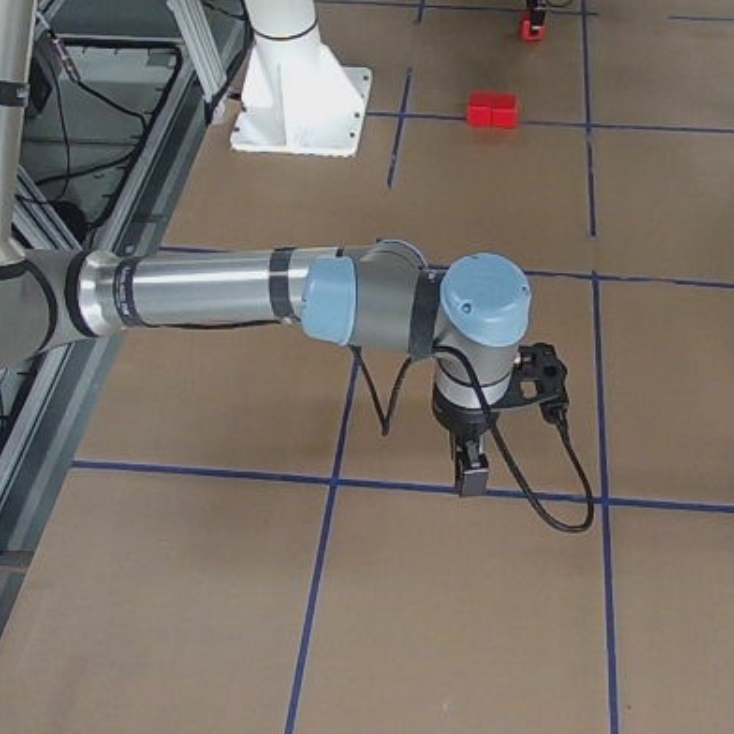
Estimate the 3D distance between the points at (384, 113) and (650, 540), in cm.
99.2
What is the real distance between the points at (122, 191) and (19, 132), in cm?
188.5
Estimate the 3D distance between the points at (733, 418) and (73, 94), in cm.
262.0
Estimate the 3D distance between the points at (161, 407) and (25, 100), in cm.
61.4
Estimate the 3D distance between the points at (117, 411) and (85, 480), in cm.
11.2
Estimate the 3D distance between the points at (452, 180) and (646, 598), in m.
0.814
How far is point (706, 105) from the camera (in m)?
1.504
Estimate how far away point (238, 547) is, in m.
0.970
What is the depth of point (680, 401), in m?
1.098
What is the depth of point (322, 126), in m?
1.437
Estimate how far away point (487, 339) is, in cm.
57.5
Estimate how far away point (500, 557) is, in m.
0.960
